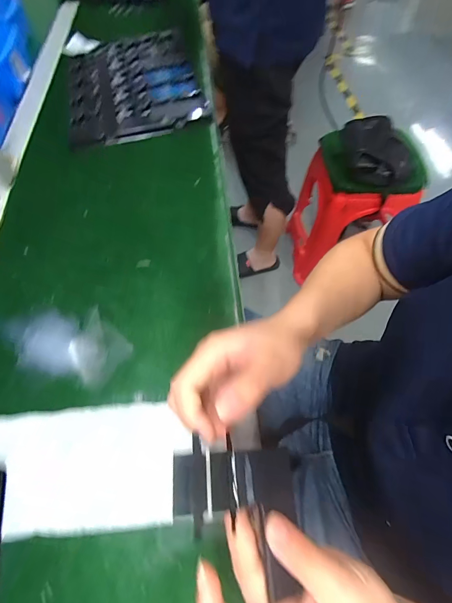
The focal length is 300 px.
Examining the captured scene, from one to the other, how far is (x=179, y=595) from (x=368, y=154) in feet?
3.198

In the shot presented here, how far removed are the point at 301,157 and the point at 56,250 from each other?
5.357 ft

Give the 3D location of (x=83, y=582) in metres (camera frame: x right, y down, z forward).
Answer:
(-0.103, 0.203, 0.217)

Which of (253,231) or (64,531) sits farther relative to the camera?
(253,231)

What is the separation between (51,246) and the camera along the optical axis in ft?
1.238

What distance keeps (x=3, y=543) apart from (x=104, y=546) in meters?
0.078

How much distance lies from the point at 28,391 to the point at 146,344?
0.116 meters

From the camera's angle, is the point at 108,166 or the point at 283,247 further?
the point at 283,247

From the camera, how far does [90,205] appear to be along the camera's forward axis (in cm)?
40.6

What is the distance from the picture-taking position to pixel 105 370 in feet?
0.955

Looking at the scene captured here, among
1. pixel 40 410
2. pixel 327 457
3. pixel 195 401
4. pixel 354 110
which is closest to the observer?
pixel 195 401

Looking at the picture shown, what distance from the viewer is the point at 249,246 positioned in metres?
1.354

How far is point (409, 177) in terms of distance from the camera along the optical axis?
32.40 inches

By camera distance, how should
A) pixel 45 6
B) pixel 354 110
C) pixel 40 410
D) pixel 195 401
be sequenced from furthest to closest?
pixel 354 110 > pixel 45 6 > pixel 40 410 > pixel 195 401

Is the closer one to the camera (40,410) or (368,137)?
(40,410)

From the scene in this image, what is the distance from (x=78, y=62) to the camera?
0.587 m

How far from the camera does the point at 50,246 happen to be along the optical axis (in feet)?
1.235

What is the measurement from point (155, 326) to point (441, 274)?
259 mm

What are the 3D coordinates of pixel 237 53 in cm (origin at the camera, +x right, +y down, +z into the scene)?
(2.4, -53.2, 65.6)

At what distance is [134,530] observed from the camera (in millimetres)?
232

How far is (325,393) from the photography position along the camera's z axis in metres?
0.477

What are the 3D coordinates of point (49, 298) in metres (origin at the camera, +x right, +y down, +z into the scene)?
(-0.193, -0.003, 0.329)

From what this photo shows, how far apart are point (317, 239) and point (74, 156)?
78.9 centimetres
